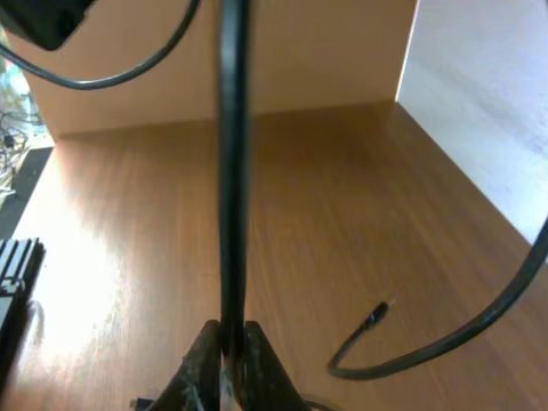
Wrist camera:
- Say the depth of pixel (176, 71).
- Roughly 75.4 cm
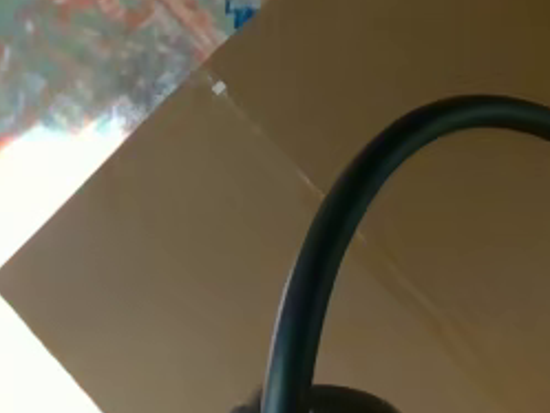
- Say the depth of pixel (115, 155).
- Roughly 94.2 cm
